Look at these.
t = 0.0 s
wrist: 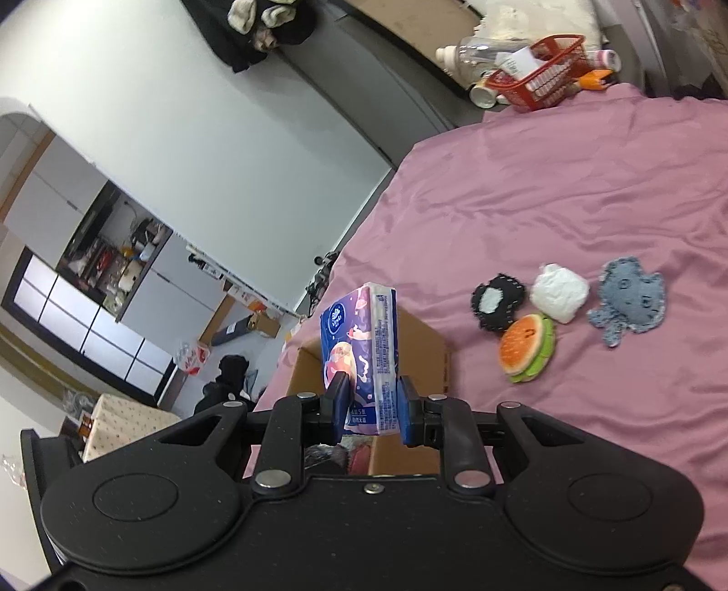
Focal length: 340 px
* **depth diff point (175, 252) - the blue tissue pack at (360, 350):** 2.027 metres
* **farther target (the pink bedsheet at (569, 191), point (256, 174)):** point (256, 174)
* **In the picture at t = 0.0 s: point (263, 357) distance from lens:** 1.642 metres
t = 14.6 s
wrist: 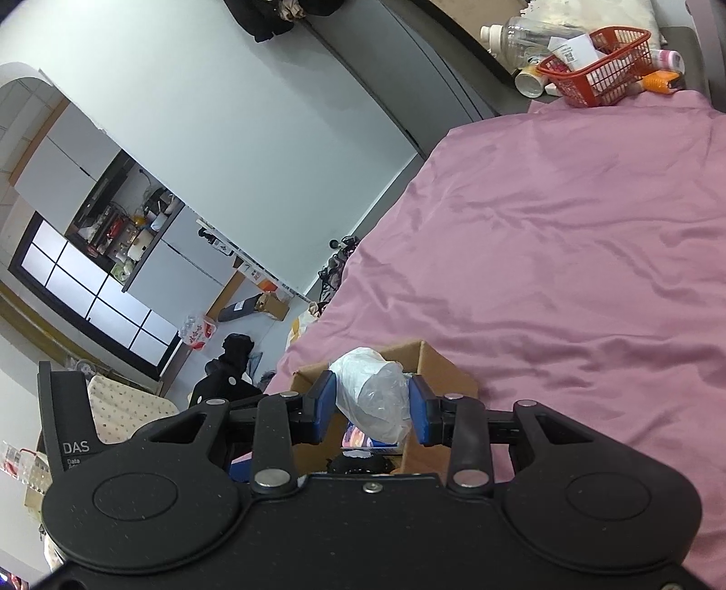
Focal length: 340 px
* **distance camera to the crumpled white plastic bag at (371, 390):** 0.131 metres
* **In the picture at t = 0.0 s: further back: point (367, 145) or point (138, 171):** point (367, 145)
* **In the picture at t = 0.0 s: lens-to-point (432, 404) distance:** 0.096 metres
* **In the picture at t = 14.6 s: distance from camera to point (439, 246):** 0.411 metres
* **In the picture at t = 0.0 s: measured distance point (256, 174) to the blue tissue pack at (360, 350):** 1.411 metres
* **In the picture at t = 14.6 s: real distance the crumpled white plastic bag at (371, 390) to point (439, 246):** 0.309 metres
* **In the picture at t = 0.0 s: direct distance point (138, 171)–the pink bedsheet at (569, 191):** 1.441 metres
